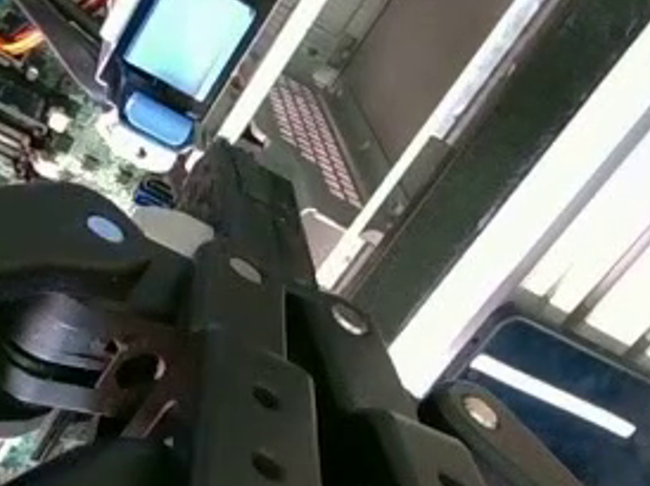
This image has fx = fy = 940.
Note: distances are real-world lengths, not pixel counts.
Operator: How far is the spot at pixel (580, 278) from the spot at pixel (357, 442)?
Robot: About 38.2 cm apart.
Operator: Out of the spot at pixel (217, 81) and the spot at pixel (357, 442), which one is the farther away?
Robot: The spot at pixel (217, 81) sits farther back.
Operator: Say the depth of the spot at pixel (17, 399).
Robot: Roughly 10.9 cm from the viewpoint.
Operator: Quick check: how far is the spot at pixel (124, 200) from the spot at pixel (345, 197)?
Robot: Roughly 14.8 cm in a straight line.
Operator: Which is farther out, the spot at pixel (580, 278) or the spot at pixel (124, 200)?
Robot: I'd go with the spot at pixel (580, 278).
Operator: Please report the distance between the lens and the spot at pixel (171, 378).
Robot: The camera is 10.0 cm from the spot at pixel (171, 378).
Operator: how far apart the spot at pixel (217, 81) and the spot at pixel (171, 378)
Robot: approx 14.5 cm
